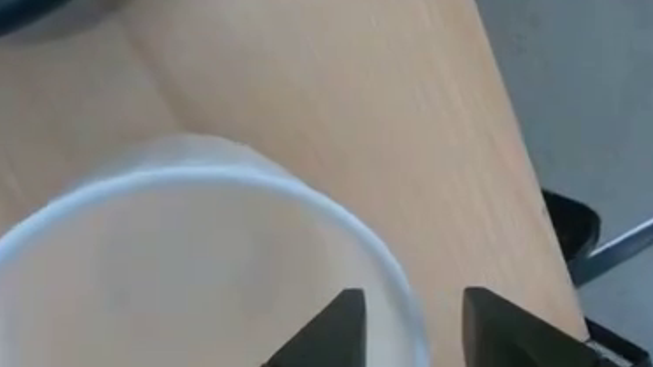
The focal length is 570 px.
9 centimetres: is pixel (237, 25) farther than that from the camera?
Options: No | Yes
Yes
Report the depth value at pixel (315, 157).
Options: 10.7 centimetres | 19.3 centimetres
19.3 centimetres
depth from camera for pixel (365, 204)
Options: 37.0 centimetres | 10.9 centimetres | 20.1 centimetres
20.1 centimetres
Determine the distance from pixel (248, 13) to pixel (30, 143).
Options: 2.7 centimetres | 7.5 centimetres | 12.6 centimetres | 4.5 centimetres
7.5 centimetres
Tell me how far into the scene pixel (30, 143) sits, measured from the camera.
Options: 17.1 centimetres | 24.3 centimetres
17.1 centimetres
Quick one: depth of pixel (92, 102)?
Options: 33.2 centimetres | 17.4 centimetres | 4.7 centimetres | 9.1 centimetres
17.4 centimetres
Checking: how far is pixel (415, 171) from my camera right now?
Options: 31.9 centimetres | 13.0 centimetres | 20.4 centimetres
20.4 centimetres
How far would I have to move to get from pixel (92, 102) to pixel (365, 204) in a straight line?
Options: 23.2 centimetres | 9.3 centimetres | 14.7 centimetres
9.3 centimetres
